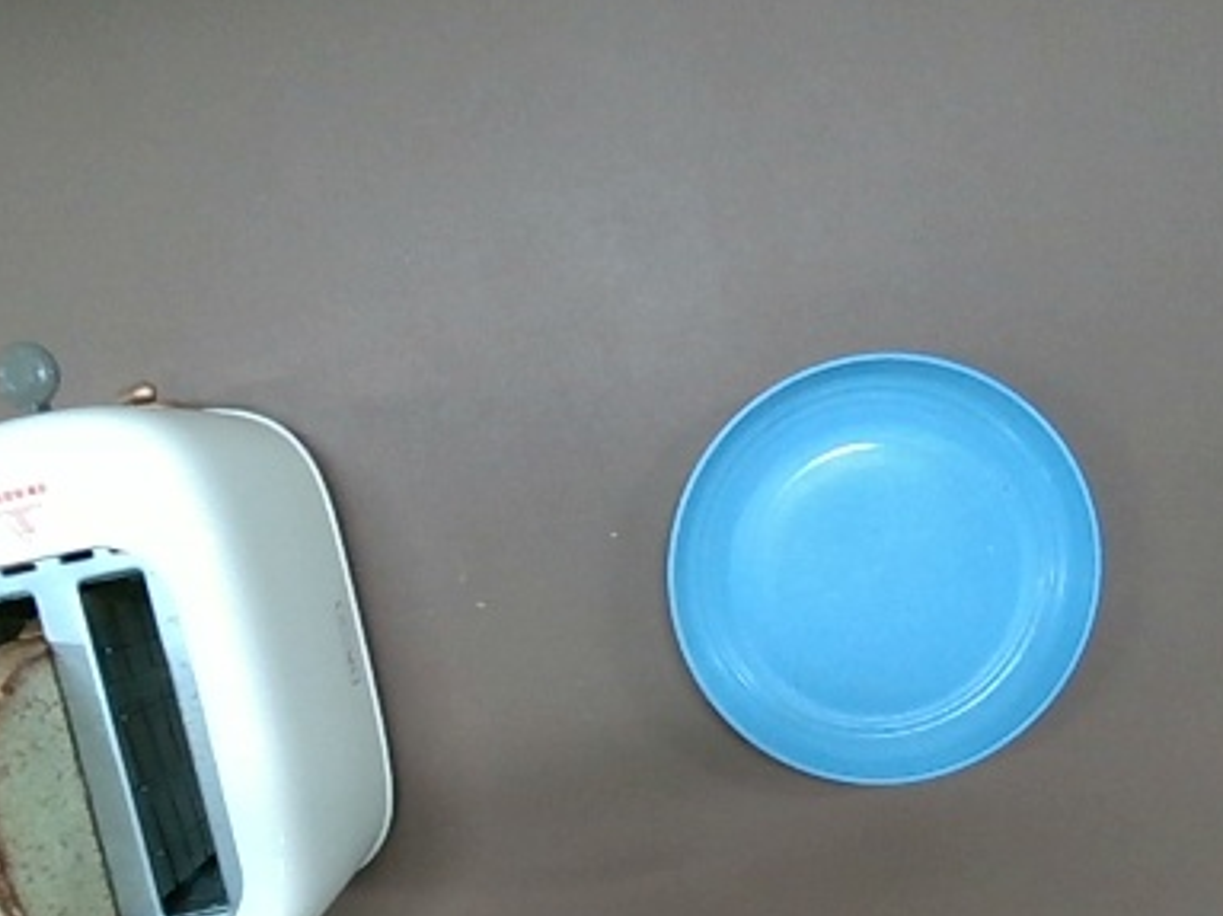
Query: The blue plate: how wide? Answer in a sentence.
Result: It's about 7.8 in across.
Query: which of the blue plate and the bread slice near (x=11, y=828) does the camera see from farther away
Answer in a sentence.
Result: I think the blue plate.
Query: distance from camera to the toaster? Tell me briefly.
Result: 17.2 in, roughly.
